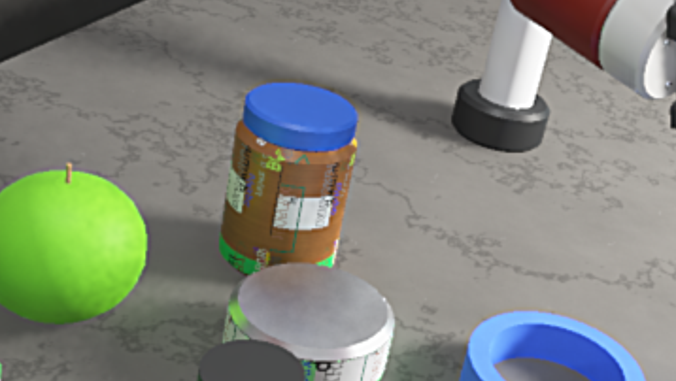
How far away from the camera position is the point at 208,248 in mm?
651

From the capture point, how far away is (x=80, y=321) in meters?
0.56

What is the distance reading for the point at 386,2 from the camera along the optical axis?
1.15 m

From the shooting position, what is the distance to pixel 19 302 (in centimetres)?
53.4

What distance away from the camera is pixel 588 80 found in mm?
1051
